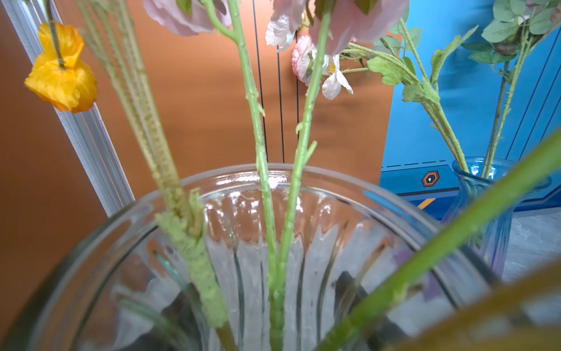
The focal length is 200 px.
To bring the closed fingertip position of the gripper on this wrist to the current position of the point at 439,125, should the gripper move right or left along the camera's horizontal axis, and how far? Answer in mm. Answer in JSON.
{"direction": "right", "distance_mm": 251}

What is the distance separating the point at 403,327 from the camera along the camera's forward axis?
61mm

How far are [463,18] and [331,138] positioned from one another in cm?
31.1

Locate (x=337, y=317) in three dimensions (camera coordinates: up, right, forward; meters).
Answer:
(-0.049, 0.023, 0.070)

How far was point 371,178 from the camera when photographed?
489 millimetres

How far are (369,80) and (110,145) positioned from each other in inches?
21.63

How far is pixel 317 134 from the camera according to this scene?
0.436m

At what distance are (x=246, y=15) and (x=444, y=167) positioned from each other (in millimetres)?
555

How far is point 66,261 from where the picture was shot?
2.66 inches

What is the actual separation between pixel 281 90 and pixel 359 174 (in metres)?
0.267

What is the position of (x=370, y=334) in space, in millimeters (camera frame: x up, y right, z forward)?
(-51, 33, 66)

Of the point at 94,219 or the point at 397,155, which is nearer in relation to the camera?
the point at 94,219

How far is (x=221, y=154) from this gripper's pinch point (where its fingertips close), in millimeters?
372

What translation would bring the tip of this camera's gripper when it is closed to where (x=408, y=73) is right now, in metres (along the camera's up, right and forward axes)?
(0.168, 0.174, 0.157)

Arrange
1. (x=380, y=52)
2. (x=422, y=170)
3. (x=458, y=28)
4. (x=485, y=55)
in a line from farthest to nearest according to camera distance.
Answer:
(x=422, y=170), (x=458, y=28), (x=485, y=55), (x=380, y=52)

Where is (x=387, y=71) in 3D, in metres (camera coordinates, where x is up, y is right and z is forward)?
(0.127, 0.154, 0.265)

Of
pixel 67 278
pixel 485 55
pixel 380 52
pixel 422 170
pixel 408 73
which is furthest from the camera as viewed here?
pixel 422 170

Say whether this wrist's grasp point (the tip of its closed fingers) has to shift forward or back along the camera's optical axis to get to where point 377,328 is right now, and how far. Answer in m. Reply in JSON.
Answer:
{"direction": "back", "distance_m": 0.032}

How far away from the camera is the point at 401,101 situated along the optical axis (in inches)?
16.56

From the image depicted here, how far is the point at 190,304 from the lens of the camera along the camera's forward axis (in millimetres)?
76

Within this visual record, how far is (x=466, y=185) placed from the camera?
11.79 inches

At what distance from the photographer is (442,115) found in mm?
270

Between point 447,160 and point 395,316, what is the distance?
22.91 inches

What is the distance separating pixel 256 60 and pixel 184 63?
0.438ft

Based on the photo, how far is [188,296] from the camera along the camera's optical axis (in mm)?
75

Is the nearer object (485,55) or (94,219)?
(485,55)
